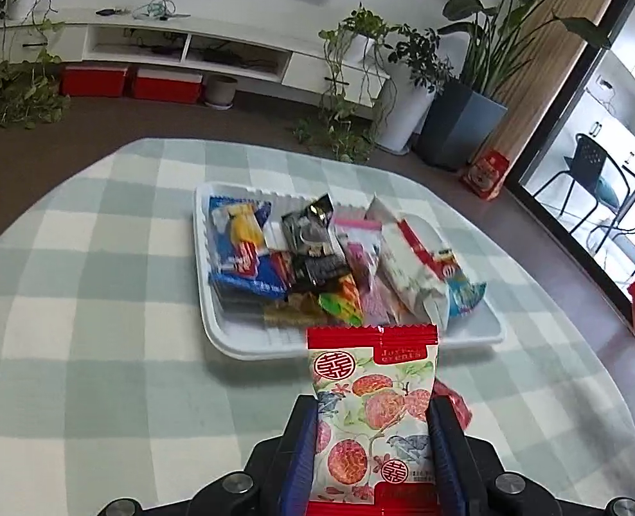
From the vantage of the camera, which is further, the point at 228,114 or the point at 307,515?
the point at 228,114

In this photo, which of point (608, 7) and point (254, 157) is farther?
point (608, 7)

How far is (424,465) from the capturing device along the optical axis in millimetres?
94

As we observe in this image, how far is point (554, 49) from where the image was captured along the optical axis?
1941 millimetres

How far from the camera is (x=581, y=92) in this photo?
2.149 metres

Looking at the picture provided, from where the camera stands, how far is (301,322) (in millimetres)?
301

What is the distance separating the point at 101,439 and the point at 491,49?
2429 mm

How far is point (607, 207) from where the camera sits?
224.8 centimetres

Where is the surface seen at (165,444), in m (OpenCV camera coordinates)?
(-0.092, 0.104, 0.201)

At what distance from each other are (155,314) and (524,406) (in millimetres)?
327

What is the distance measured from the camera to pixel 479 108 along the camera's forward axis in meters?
2.023

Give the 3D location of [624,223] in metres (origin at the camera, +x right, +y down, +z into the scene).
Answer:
(2.601, -0.385, 2.673)

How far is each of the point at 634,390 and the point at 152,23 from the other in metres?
2.724

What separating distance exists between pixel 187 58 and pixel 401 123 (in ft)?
3.880

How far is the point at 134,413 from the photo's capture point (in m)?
0.209

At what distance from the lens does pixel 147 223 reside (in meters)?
0.343

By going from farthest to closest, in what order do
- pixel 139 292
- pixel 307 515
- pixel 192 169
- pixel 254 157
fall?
pixel 254 157
pixel 192 169
pixel 139 292
pixel 307 515

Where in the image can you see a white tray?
(230, 339)
